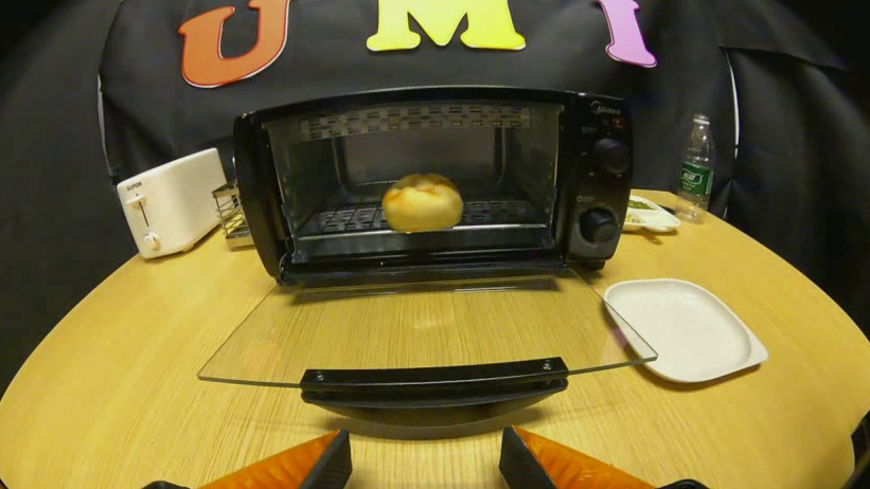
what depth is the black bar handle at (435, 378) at 6.1 in
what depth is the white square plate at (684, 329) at 8.8 in
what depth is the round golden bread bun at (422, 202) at 9.9 in
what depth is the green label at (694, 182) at 14.9 in
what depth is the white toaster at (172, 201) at 13.8 in
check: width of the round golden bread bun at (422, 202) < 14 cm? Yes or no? yes
